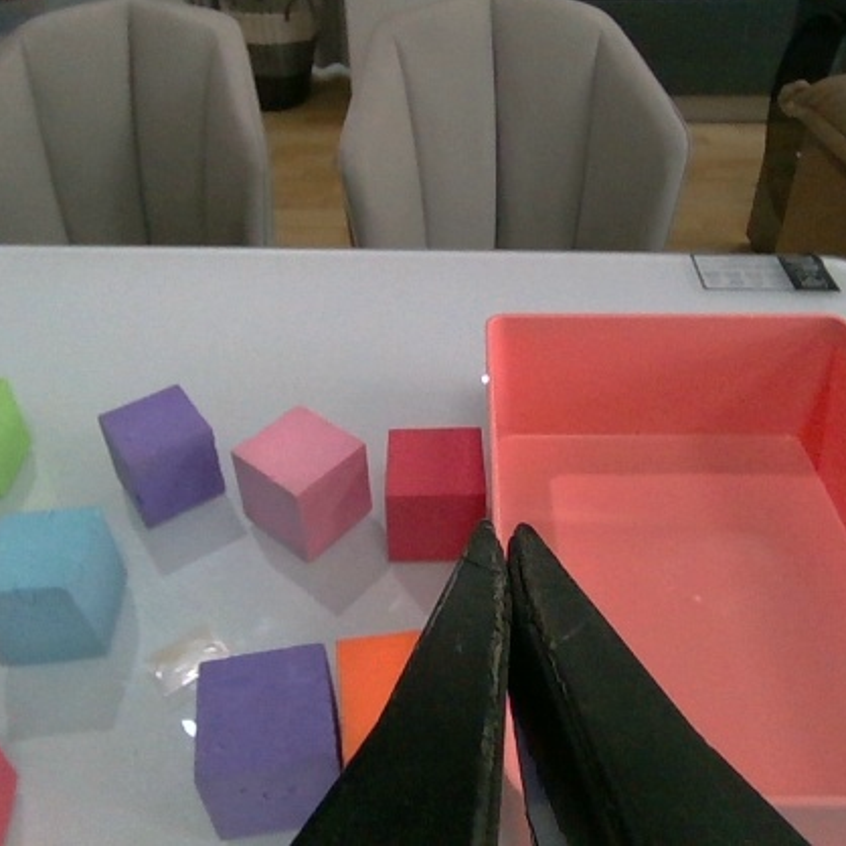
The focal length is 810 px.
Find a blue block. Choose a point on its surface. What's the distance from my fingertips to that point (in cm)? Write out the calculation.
Where the fingertips would meet: pixel (501, 550), depth: about 10.0 cm
Blue block: pixel (45, 585), depth: about 41.9 cm
Ahead = object depth - fingertip depth = 41.9 - 10.0 = 31.9 cm
Right of the fingertips: about -21.3 cm
Down from the fingertips: about 9.1 cm
Straight-line distance = sqrt(ahead^2 + right^2 + down^2) = sqrt(31.9^2 + (-21.3)^2 + 9.1^2) = 39.4 cm
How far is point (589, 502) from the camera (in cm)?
54.3
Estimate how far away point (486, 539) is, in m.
0.095
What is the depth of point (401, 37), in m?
1.041
